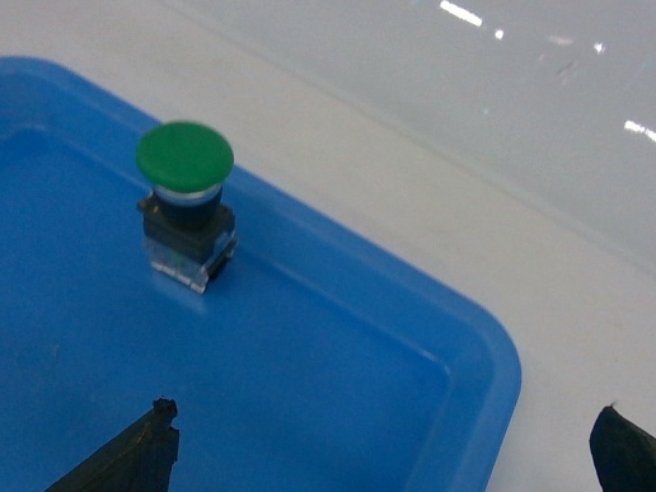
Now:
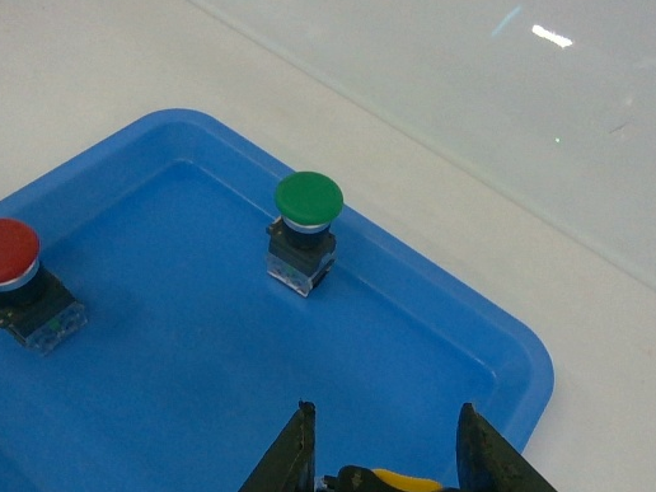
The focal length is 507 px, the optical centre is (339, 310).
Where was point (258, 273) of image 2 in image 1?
[138, 267]
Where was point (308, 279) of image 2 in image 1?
[201, 268]
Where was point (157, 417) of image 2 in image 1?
out of view
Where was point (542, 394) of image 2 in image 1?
[510, 392]
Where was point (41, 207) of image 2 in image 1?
out of view
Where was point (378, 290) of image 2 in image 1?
[296, 277]
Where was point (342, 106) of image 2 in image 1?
[242, 60]
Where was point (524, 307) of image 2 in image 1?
[475, 284]
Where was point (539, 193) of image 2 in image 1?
[480, 153]
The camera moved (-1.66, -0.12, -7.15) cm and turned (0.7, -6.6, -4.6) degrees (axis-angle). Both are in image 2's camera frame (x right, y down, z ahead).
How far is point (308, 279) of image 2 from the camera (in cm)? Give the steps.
In image 1: (201, 268)
Lens distortion: small
Without the rotation = (201, 268) rotated by (-0.7, 6.6, 4.6) degrees = (266, 267)
Parallax in x = 266 − 308 = -42 px
Pixels from centre = 266 − 339 = -73 px
Depth = (focal length × move right − pixels from centre × move ahead) / parallax = (507 × (-1.66) − (-73) × (-7.15)) / (-42) = (-841.62 − 521.95) / (-42) = -1363.57 / (-42) = 32.5 cm
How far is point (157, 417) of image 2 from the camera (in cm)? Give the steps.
In image 1: out of view, so can't triangulate
Depth by eye ≈ 27.7 cm
